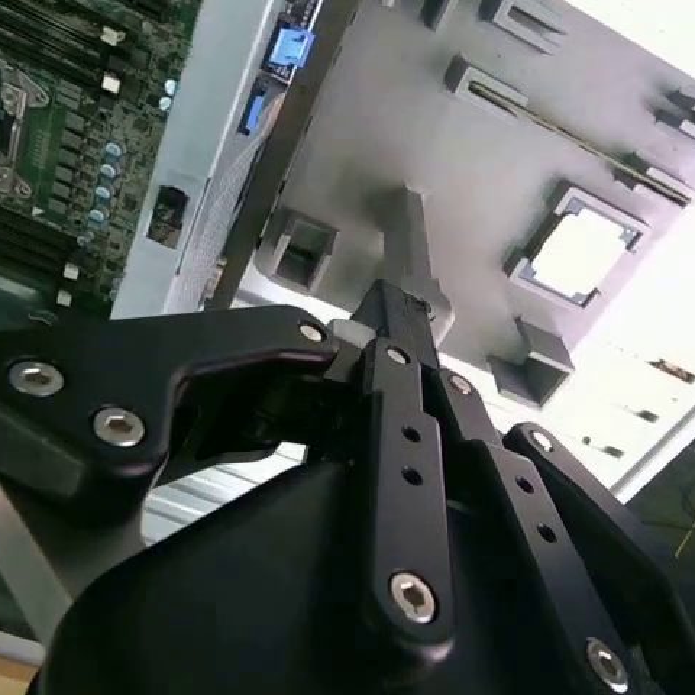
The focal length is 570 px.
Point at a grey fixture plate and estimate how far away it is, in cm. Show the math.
Location: (388, 126)
Endpoints: (319, 97), (653, 242)
Span in pixels = √((653 − 319)² + (242 − 97)²) = 364 px
Real span ≈ 21.4 cm
Distance = focal length × real span / span in pixels = 570 × 21.4 / 364 = 33.5 cm
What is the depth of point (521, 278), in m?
0.348
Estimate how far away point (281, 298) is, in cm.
38.4
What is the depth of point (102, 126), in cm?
31.1
